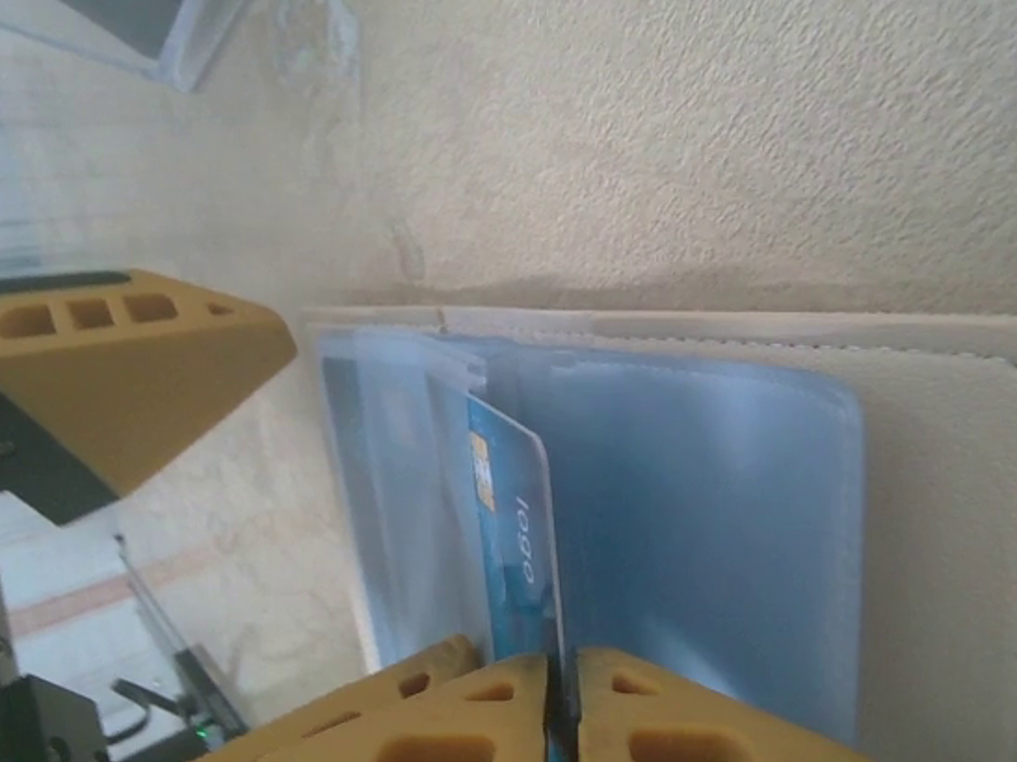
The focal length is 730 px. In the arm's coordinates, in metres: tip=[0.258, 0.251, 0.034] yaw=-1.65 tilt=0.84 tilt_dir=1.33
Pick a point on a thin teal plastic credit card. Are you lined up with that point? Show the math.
Thin teal plastic credit card: at (514, 539)
Spot straight below the gripper: (670, 622)
Offset right in the image ≈ -0.021 m
Offset up in the image ≈ 0.009 m
Image right, in the arm's axes = (cos(yaw), sin(yaw)) = (cos(-1.65), sin(-1.65)) = (-0.079, -0.997)
Image up, in the arm's axes = (-sin(yaw), cos(yaw)) = (0.997, -0.079)
Move = offset right × image right + offset up × image up = -0.021 × (-0.079, -0.997) + 0.009 × (0.997, -0.079) = (0.011, 0.020) m
Target = tip + move = (0.258, 0.251) + (0.011, 0.020) = (0.269, 0.271) m
Length of the move = √(0.011² + 0.020²) = 0.023 m
Lined up (within 0.02 m)? 0.023 ≥ 0.02, so no
